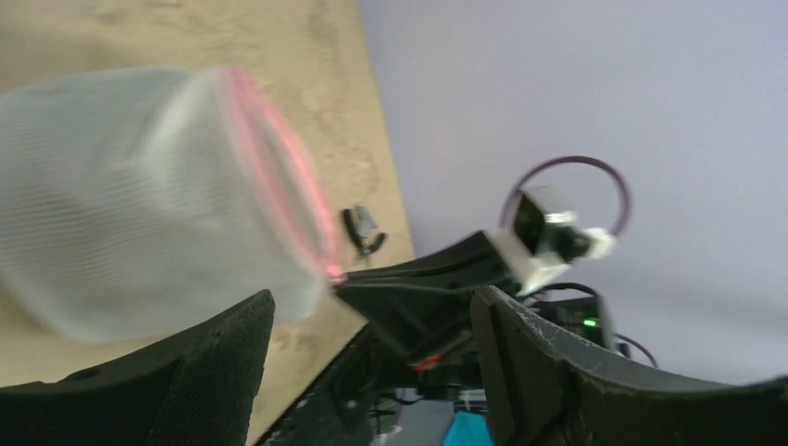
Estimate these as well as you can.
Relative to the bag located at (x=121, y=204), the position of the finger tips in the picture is lower.
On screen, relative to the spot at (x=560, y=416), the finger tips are higher.
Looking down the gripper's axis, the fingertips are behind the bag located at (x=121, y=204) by 3.6 cm.
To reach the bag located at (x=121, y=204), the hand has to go left.
